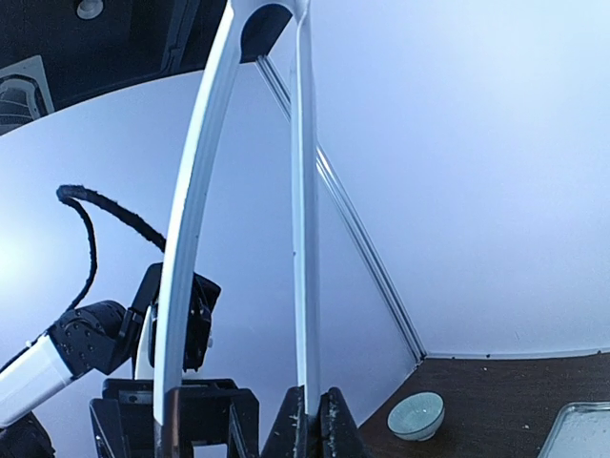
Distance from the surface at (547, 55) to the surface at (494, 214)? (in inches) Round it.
12 inches.
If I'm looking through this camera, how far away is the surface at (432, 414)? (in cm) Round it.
51 centimeters.
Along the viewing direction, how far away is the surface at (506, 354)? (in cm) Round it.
59 centimeters.
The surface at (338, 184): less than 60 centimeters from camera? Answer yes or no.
No.
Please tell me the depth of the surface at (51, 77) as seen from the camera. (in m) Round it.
1.87 meters.
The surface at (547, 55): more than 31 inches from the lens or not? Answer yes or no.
No.
